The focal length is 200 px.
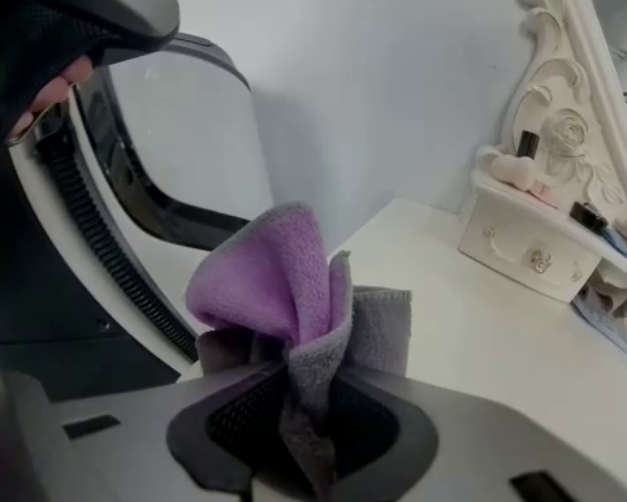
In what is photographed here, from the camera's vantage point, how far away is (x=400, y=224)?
0.927 feet

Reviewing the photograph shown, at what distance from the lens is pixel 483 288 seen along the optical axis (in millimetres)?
175

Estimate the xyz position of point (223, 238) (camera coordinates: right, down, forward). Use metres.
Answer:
(-0.136, -0.020, 0.281)

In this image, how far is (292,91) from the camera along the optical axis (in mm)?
388

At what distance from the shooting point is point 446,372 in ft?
0.37

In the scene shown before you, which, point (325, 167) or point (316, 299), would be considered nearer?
point (316, 299)

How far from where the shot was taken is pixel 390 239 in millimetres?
249

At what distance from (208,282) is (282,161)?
469mm

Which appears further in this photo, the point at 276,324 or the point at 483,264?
the point at 483,264

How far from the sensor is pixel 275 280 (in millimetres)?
109

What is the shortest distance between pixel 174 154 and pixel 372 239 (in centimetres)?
26.5

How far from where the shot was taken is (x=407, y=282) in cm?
18.8

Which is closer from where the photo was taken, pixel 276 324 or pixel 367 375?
pixel 367 375

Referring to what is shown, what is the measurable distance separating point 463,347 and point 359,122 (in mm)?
396

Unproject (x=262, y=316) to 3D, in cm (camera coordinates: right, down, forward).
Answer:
(-2.9, 3.7, 10.4)

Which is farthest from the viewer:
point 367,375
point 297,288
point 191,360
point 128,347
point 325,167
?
point 325,167

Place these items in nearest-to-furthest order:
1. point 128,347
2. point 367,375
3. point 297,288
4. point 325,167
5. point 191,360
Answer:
point 367,375, point 297,288, point 128,347, point 191,360, point 325,167

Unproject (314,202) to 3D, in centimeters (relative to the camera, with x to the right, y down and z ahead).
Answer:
(0.2, -12.7, 50.6)

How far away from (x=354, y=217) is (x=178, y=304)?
15.42 inches

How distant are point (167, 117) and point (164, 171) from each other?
63 millimetres

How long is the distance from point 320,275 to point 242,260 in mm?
48

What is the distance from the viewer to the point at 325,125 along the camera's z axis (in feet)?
1.28

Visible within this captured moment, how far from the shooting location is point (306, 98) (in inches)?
14.95
